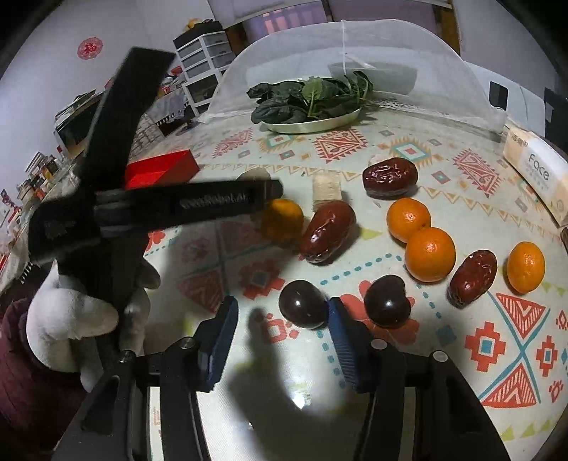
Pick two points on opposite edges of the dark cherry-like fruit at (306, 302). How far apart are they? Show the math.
Physical size ≈ 2.4 cm
Edges: (292, 324), (317, 288)
Size in the image = √((317 − 292)² + (324 − 288)²) = 44 px
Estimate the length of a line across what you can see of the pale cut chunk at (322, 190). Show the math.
Physical size ≈ 2.2 cm
Edges: (312, 191), (341, 190)
Size in the image = √((341 − 312)² + (191 − 190)²) = 29 px
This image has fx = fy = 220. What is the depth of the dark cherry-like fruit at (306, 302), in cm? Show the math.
Distance = focal length × physical size ÷ size in the image = 220 × 2.4 ÷ 44 = 12.0 cm
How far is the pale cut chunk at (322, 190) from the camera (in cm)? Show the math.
Distance = focal length × physical size ÷ size in the image = 220 × 2.2 ÷ 29 = 16.7 cm
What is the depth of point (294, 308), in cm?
11.3
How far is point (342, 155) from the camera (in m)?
0.23
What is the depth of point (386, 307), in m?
0.10
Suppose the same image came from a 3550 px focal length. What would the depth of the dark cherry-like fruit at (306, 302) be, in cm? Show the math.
Distance = focal length × physical size ÷ size in the image = 3550 × 2.4 ÷ 44 = 193.6 cm
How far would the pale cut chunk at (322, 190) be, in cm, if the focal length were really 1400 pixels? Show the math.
Distance = focal length × physical size ÷ size in the image = 1400 × 2.2 ÷ 29 = 106.2 cm
